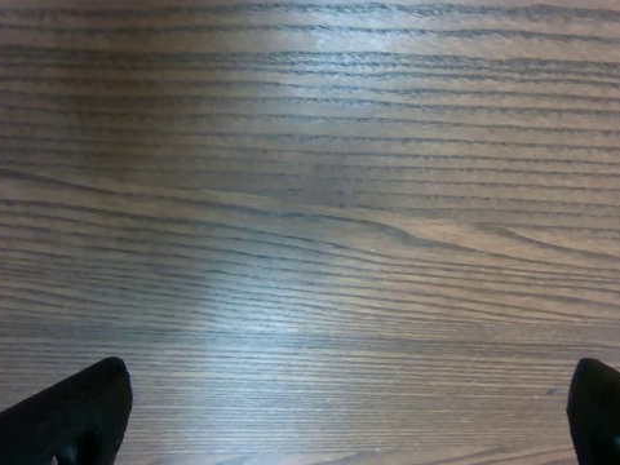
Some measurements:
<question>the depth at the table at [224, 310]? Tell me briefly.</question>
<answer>Depth: 21.0 cm.</answer>
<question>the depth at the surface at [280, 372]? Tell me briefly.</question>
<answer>Depth: 23.1 cm.</answer>
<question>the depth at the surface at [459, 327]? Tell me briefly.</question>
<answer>Depth: 23.4 cm.</answer>
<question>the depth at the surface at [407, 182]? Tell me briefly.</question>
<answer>Depth: 19.4 cm.</answer>
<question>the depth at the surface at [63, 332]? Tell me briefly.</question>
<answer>Depth: 20.4 cm.</answer>
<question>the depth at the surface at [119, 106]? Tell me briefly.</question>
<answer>Depth: 16.7 cm.</answer>
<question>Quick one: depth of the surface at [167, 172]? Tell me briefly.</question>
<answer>The surface at [167, 172] sits about 17.9 cm away.</answer>
